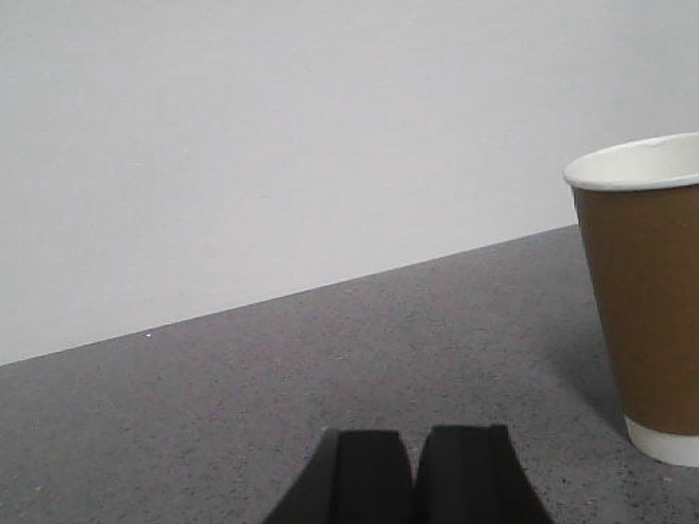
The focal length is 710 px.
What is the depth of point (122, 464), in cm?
41.8
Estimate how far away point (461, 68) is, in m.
0.643
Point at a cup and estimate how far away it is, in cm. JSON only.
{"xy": [678, 211], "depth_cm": 26.0}
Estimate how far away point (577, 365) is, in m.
0.421
